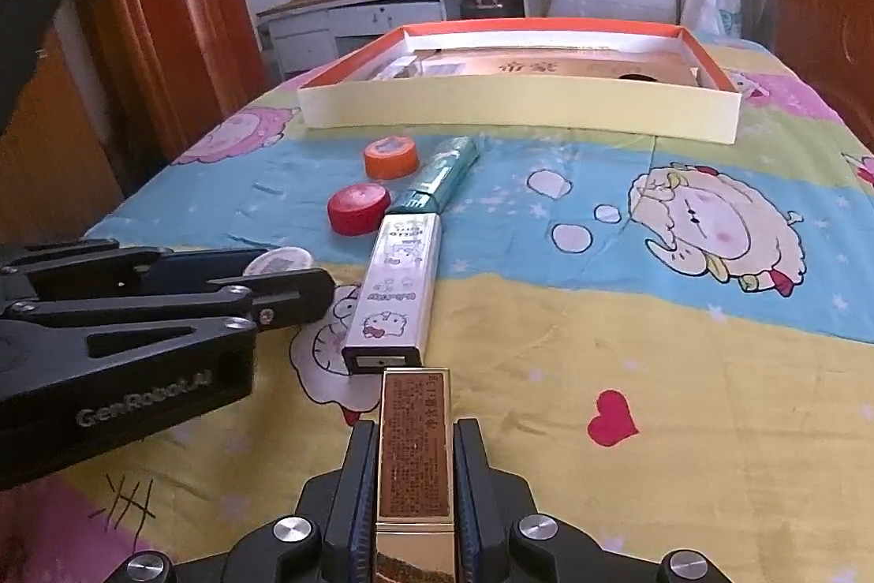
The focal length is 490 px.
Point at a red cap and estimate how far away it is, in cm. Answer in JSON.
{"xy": [356, 208], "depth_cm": 21.1}
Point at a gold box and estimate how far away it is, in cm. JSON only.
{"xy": [412, 564], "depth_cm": 8.9}
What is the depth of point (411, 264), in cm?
17.7
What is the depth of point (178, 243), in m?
0.236
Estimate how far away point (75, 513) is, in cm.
12.1
